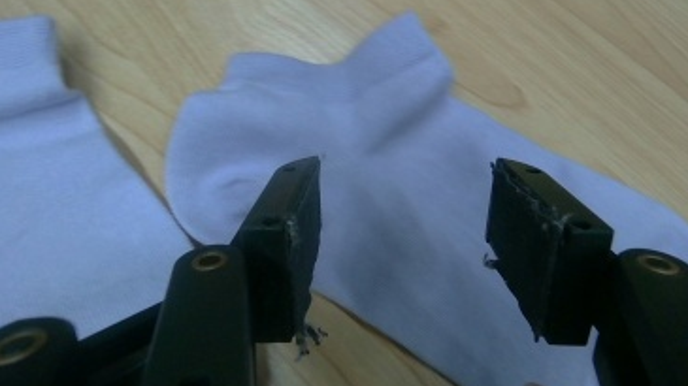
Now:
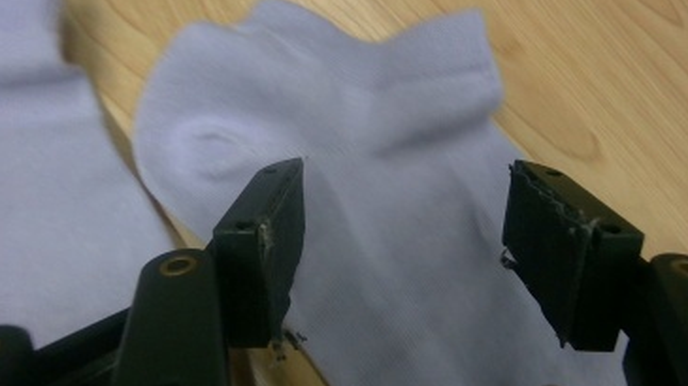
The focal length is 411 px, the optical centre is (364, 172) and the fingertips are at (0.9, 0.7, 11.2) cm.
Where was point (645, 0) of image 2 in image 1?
out of view
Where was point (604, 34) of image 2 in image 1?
[514, 4]
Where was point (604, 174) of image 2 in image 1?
[530, 117]
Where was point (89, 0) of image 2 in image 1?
[78, 39]
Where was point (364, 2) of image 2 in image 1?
[308, 7]
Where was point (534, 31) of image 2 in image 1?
[455, 10]
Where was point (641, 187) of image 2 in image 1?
[563, 123]
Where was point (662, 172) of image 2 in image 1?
[579, 109]
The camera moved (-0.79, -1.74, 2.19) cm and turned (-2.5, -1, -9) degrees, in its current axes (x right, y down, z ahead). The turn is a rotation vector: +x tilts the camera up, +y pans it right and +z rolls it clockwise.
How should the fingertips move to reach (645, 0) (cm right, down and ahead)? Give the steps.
Match in image 1: out of view, so can't triangulate
Depth ≈ 14.7 cm
Right of the camera = (x - centre x) × depth / focal length = (645 - 364) × 14.7 / 411 = 10.1 cm
Down from the camera = (y - centre y) × depth / focal length = (0 - 172) × 14.7 / 411 = -6.2 cm
Offset = (right, down, depth) - fingertips = (10.1, -6.2, 14.7) - (0.9, 0.7, 11.2) = (9.2, -6.9, 3.5) cm
Between the fingers? no
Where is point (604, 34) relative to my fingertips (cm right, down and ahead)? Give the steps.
Match in image 1: (514, 4)
Lens distortion: small
Corrected for the turn = (514, 4) rotated by (2.5, 1, 9) degrees = (551, 8)
Shift in x = 551 - 604 = -53 px
Pixels from centre = 551 - 364 = 187 px
Depth = (focal length × move right - pixels from centre × move ahead) / shift = (411 × (-0.79) - 187 × 2.19) / (-53) = (-324.69 - 409.53) / (-53) = -734.22 / (-53) = 13.9 cm
Right of the camera = (x - centre x) × depth / focal length = (604 - 364) × 13.9 / 411 = 8.1 cm
Down from the camera = (y - centre y) × depth / focal length = (34 - 172) × 13.9 / 411 = -4.7 cm
Offset = (right, down, depth) - fingertips = (8.1, -4.7, 13.9) - (0.9, 0.7, 11.2) = (7.2, -5.4, 2.7) cm
Between the fingers? no
